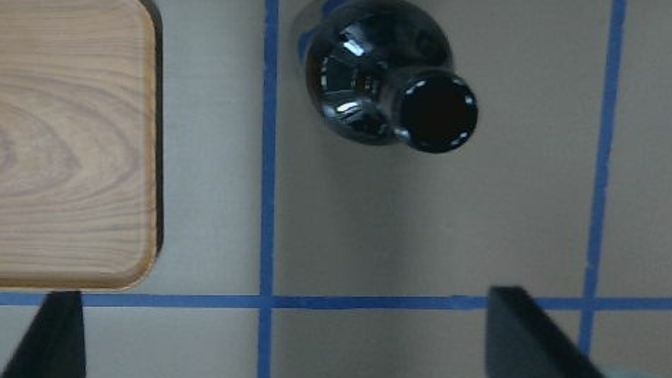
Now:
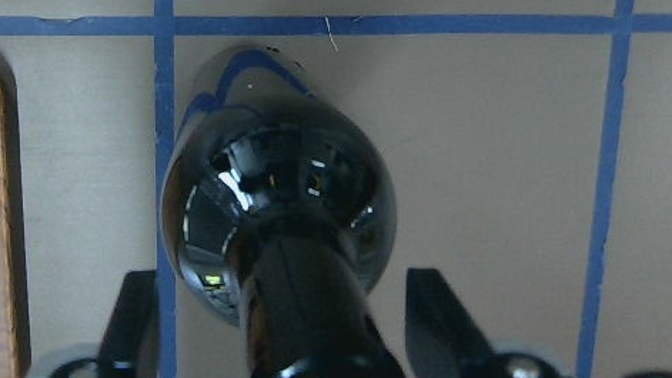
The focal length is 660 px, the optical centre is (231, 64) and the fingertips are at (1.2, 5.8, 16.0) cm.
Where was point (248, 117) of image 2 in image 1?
[356, 11]
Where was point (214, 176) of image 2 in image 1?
[340, 45]
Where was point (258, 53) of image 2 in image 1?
out of view
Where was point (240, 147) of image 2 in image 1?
[353, 27]
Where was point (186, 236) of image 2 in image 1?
[325, 87]
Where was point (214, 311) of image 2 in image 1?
[342, 130]
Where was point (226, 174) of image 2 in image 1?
[347, 43]
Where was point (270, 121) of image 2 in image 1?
[373, 10]
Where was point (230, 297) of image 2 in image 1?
[361, 113]
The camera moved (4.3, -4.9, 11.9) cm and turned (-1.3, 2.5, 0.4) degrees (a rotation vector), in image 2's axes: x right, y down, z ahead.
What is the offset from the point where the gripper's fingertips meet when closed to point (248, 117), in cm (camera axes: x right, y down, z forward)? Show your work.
In image 1: (356, 11)
Lens distortion: small
Corrected for the turn = (356, 11) rotated by (1.3, -2.5, -0.4) degrees = (326, -4)
Parallax in y = -4 - 117 = -121 px
Pixels from centre = -4 - 64 = -68 px
Depth = (focal length * move down - pixels from centre * move ahead) / parallax = (660 * (-4.9) - (-68) * 11.9) / (-121) = (-3234 - (-809.2)) / (-121) = -2424.8 / (-121) = 20.0 cm
Right of the camera = (x - centre x) * depth / focal length = (248 - 231) * 20.0 / 660 = 0.5 cm
Down from the camera = (y - centre y) * depth / focal length = (117 - 64) * 20.0 / 660 = 1.6 cm
From the fingertips = (right, down, depth) - fingertips = (0.5, 1.6, 20.0) - (1.2, 5.8, 16.0) = (-0.7, -4.2, 4.0) cm
Is that point where the fingertips would close? no
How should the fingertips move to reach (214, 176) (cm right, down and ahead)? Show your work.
In image 1: (340, 45)
Lens distortion: small
Corrected for the turn = (340, 45) rotated by (1.3, -2.5, -0.4) degrees = (311, 30)
Parallax in y = 30 - 176 = -146 px
Pixels from centre = 30 - 64 = -34 px
Depth = (focal length * move down - pixels from centre * move ahead) / parallax = (660 * (-4.9) - (-34) * 11.9) / (-146) = (-3234 - (-404.6)) / (-146) = -2829.4 / (-146) = 19.4 cm
Right of the camera = (x - centre x) * depth / focal length = (214 - 231) * 19.4 / 660 = -0.5 cm
Down from the camera = (y - centre y) * depth / focal length = (176 - 64) * 19.4 / 660 = 3.3 cm
From the fingertips = (right, down, depth) - fingertips = (-0.5, 3.3, 19.4) - (1.2, 5.8, 16.0) = (-1.7, -2.5, 3.4) cm
Is that point where the fingertips would close? no
